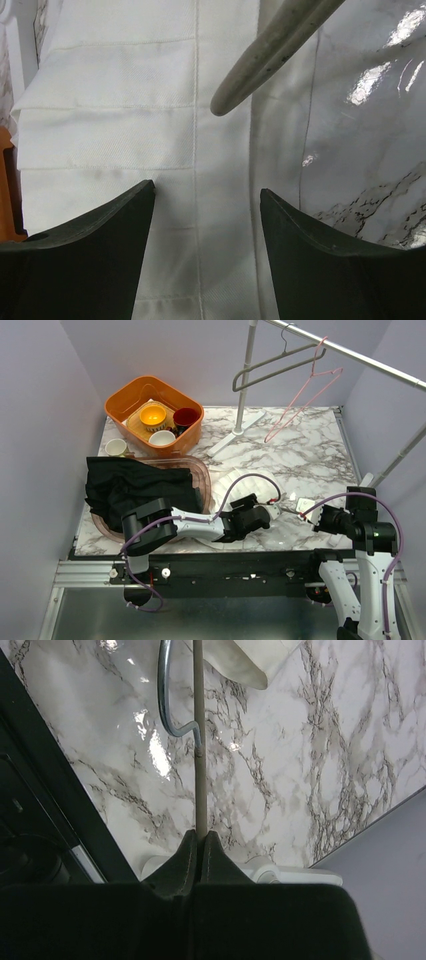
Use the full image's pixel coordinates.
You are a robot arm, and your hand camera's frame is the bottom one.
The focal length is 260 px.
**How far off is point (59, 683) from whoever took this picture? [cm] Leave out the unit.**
23.7

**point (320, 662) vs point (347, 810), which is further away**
point (347, 810)

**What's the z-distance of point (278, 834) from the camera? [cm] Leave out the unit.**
41.2

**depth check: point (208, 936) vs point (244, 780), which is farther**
point (244, 780)

